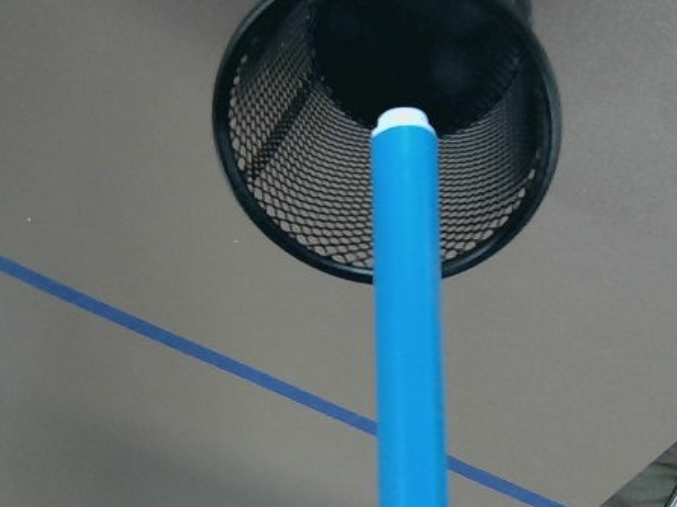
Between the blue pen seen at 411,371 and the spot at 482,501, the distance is 27.9cm.
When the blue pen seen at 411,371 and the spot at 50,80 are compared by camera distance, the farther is the spot at 50,80.
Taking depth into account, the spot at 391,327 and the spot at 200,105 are 18.3cm apart.
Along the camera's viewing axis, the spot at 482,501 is 37.9cm out.
